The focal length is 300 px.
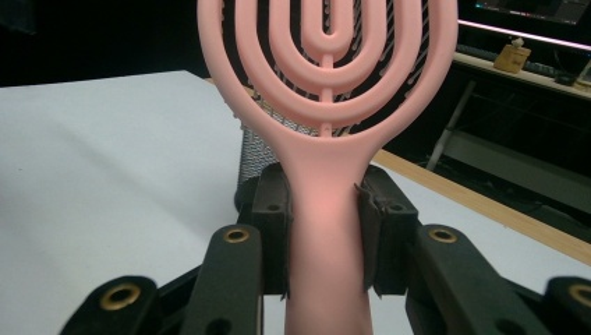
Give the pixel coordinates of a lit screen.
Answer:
[537,10]

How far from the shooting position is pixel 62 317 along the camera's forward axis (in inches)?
7.04

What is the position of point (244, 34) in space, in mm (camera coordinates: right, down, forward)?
(-15, -39, 89)

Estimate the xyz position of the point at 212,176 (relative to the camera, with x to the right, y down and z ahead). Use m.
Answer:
(-0.089, 0.010, 0.329)

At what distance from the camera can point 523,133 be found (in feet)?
4.59

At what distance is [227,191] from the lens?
31.1cm

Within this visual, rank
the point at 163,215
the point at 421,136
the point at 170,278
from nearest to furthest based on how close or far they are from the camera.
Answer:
the point at 170,278, the point at 163,215, the point at 421,136

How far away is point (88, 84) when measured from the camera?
1.516 feet

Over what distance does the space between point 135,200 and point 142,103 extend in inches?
8.82

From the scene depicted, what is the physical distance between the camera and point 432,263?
0.06m

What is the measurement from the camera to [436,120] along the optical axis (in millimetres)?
1552

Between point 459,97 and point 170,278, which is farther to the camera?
point 459,97

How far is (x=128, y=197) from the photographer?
0.28 metres

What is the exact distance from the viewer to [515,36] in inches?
49.81

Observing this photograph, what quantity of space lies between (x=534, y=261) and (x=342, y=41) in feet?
1.13

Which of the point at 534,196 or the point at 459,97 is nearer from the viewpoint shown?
the point at 459,97

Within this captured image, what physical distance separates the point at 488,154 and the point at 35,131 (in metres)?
1.71

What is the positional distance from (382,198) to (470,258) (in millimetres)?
25
